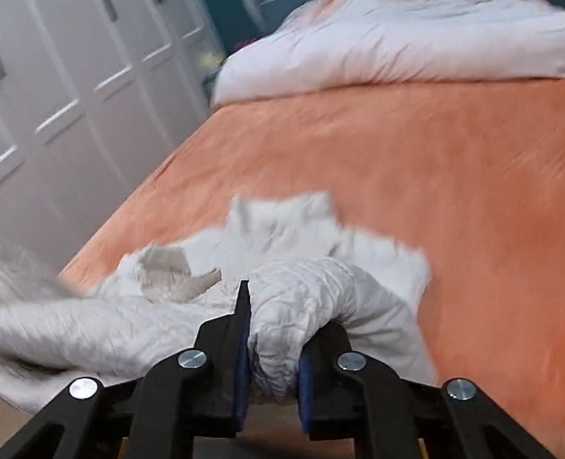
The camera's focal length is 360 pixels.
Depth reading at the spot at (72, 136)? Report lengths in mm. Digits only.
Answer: 1399
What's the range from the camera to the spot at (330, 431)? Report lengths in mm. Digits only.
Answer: 70
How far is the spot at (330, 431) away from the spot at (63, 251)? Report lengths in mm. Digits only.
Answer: 1638
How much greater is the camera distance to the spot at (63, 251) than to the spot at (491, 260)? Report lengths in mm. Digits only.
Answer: 926
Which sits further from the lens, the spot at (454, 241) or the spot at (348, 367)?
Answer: spot at (454, 241)
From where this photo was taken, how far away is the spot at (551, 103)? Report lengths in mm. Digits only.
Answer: 692
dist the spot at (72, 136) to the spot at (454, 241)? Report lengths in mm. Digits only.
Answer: 1566
